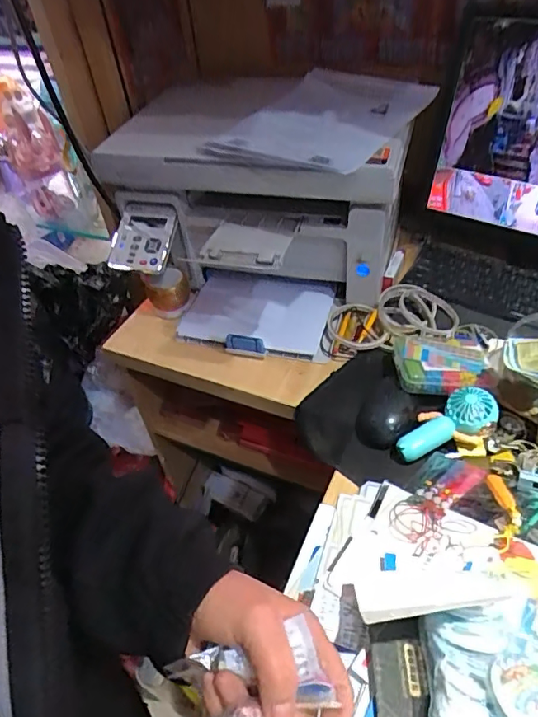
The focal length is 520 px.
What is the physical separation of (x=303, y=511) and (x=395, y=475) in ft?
2.009

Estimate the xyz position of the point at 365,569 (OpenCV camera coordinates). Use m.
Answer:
(0.085, 0.187, 0.455)

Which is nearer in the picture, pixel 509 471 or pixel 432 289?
pixel 509 471

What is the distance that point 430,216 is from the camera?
0.853 metres

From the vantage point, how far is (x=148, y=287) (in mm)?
822

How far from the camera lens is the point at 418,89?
71.7 centimetres

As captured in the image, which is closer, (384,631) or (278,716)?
(278,716)

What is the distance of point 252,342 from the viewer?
0.718 meters

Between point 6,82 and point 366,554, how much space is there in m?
1.287

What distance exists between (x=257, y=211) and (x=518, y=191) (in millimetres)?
376

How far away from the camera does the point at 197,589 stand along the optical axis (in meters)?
0.299

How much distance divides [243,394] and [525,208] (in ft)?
1.602

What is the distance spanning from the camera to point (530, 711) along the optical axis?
32.3cm

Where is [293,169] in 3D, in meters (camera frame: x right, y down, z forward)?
(0.030, -0.232, 0.631)

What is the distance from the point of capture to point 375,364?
69.5 cm

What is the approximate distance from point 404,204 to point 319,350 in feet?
1.138

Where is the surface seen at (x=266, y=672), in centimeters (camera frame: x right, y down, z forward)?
(-0.1, 15.6, 25.7)

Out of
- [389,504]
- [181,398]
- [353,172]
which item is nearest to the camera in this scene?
[389,504]

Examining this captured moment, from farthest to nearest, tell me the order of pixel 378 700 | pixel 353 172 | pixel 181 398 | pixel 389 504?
pixel 181 398
pixel 353 172
pixel 389 504
pixel 378 700

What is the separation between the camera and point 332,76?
76.5 centimetres

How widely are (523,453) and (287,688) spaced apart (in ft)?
1.399

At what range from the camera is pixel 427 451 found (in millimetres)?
585

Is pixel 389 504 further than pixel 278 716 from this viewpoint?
Yes
